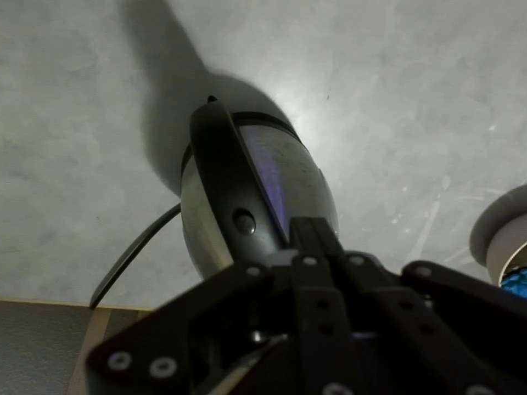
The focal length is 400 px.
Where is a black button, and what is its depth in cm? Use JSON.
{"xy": [245, 223], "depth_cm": 27.7}
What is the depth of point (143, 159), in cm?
48.6
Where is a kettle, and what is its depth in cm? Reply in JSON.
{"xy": [252, 177], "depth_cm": 27.3}
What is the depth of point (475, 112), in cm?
49.4
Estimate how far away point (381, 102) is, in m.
0.476
